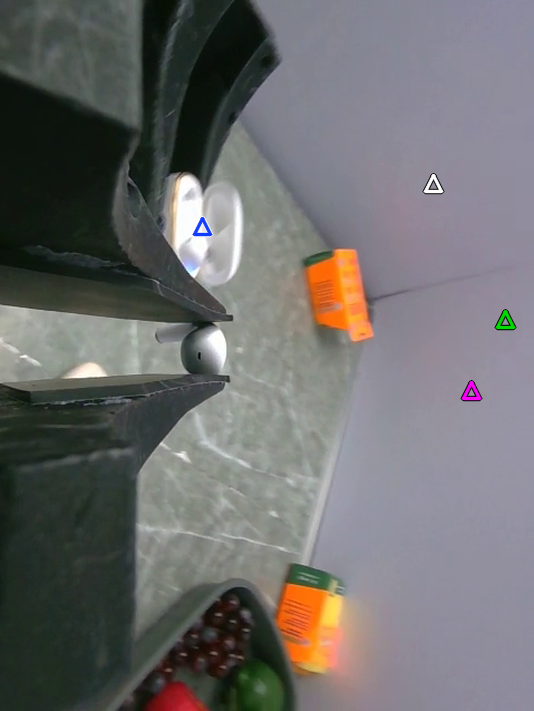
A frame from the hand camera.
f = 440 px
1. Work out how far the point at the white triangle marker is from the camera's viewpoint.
roughly 28.7 in
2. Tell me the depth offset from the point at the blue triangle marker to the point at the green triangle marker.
roughly 21.3 in
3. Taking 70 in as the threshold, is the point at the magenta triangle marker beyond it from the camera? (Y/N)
N
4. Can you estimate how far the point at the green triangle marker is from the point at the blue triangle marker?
roughly 27.8 in
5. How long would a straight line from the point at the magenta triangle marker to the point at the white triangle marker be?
roughly 13.9 in
